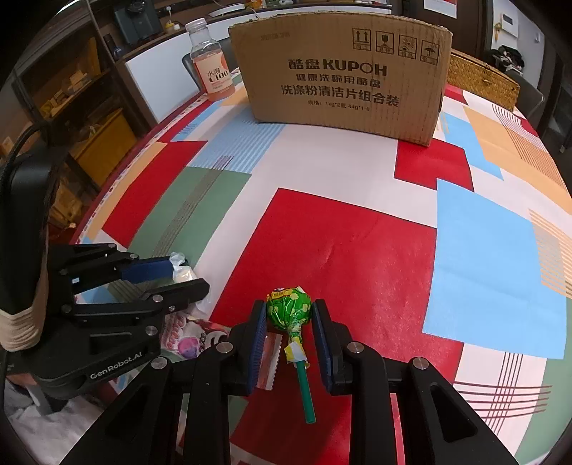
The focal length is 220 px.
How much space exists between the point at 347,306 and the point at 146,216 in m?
0.241

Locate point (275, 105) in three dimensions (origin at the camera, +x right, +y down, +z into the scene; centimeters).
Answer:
(-1.7, -17.7, 23.5)

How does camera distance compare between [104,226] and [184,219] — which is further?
[104,226]

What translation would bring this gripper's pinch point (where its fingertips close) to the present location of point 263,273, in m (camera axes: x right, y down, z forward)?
(-0.021, -0.016, 0.038)

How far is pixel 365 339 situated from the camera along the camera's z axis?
13.1 centimetres

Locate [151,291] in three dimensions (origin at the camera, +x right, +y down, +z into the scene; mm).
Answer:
(-88, 28, 118)

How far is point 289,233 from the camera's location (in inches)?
7.08

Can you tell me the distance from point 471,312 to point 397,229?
9.4cm

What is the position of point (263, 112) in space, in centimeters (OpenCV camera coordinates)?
(-3.4, -17.7, 25.3)

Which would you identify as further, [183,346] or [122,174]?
[122,174]

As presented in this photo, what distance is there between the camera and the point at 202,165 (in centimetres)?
25.0

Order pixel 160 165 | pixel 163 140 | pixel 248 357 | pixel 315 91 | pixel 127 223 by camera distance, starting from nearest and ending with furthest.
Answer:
1. pixel 248 357
2. pixel 315 91
3. pixel 127 223
4. pixel 160 165
5. pixel 163 140

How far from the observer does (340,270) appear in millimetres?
158

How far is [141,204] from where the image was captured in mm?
239

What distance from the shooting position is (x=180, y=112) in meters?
0.376

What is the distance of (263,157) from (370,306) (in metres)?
0.189

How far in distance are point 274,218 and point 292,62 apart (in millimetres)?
171

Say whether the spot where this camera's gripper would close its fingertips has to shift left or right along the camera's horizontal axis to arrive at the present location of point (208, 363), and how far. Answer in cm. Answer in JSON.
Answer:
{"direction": "left", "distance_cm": 2.9}

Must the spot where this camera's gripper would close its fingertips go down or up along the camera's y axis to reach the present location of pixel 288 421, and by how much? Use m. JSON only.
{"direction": "down", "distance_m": 0.078}

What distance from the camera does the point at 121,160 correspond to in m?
0.804

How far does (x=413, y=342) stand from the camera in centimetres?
12.3

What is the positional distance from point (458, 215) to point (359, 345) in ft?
0.555

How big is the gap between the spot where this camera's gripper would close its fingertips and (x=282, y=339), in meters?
0.027

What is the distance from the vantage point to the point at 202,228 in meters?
0.199

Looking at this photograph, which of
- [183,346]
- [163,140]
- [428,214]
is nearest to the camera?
[183,346]

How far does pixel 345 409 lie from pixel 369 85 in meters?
0.278

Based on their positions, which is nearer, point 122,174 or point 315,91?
point 315,91
